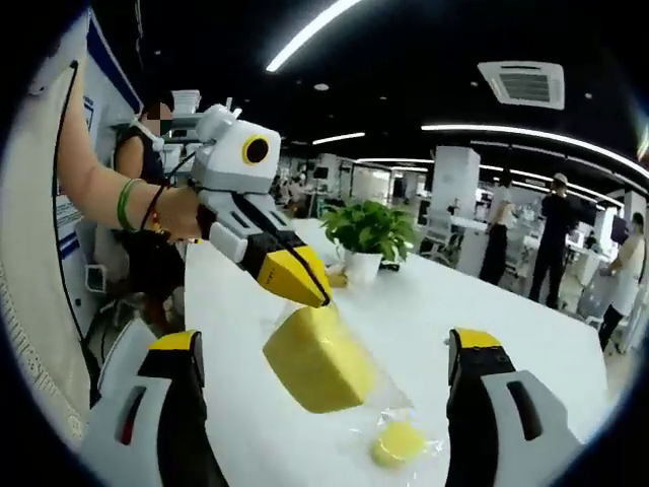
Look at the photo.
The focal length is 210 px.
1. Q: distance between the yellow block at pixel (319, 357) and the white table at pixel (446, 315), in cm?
65.1
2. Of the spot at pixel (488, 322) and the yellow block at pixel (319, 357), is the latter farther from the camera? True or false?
false
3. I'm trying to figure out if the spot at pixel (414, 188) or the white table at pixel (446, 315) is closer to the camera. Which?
white table at pixel (446, 315)
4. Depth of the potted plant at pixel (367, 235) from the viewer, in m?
0.706
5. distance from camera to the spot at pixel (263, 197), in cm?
20.9
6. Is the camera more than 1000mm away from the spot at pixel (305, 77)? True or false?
true
